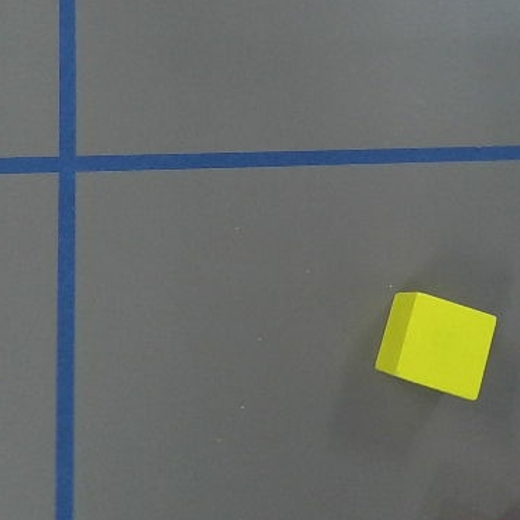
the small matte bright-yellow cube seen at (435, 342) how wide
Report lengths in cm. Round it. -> Around 6 cm
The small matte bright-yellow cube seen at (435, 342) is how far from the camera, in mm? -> Around 380 mm
